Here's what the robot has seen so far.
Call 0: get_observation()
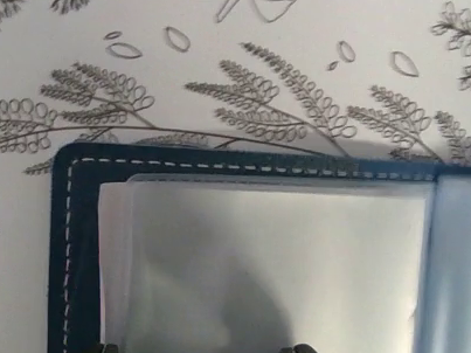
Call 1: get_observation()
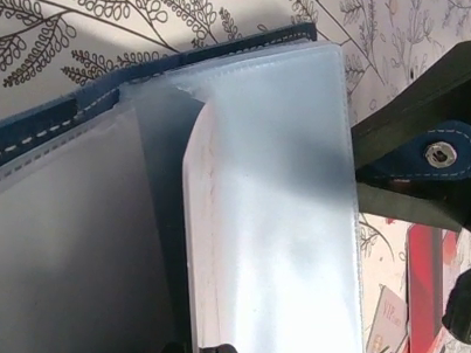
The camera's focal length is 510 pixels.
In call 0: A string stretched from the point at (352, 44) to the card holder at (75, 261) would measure 7.0cm.
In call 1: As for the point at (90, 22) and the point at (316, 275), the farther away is the point at (316, 275).
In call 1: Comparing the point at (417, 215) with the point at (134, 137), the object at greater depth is the point at (417, 215).
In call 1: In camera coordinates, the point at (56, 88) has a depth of 8.8cm.
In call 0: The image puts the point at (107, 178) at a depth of 9.5cm.
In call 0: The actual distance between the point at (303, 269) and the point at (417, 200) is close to 2.9cm.
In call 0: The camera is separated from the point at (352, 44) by 10.5cm.
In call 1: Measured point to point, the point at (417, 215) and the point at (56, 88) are 13.5cm apart.
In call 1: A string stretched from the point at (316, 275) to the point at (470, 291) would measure 4.1cm.
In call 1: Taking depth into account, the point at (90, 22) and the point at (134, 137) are 2.3cm apart.
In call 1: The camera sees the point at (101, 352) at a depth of 9.2cm.
